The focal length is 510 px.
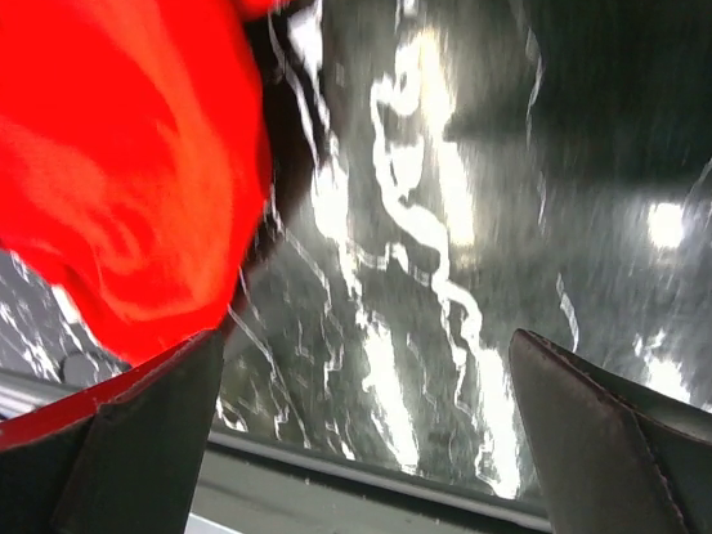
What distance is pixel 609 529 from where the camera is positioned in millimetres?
86

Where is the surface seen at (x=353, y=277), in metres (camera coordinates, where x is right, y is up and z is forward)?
(-0.001, -0.005, 0.250)

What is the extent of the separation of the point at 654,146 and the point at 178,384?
156 millimetres

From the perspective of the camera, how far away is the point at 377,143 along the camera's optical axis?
0.205 m

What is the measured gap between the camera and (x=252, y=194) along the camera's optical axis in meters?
0.215

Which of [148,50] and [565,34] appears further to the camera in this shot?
[148,50]

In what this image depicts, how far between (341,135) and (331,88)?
0.064 ft

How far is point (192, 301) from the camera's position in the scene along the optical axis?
10.89 inches

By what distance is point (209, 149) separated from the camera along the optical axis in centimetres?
21.2

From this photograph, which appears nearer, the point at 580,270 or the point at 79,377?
the point at 580,270

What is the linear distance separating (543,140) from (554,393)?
9.7cm

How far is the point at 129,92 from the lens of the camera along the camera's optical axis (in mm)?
226

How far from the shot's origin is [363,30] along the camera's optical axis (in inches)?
7.24

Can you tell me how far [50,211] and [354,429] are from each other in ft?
0.741

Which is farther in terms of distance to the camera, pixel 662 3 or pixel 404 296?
pixel 404 296

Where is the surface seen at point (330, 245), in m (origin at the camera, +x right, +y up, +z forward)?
(-0.012, 0.011, 0.247)

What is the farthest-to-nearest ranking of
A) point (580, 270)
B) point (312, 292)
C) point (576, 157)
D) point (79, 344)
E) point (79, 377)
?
point (79, 377)
point (79, 344)
point (312, 292)
point (580, 270)
point (576, 157)

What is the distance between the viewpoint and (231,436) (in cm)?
41.0

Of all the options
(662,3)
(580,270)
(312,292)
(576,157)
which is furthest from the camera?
(312,292)

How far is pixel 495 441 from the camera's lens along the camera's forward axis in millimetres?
263

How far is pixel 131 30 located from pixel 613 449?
0.697 ft

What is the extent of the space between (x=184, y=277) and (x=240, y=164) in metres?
0.092

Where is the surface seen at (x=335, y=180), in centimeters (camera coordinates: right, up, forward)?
(-0.9, 3.8, 22.5)
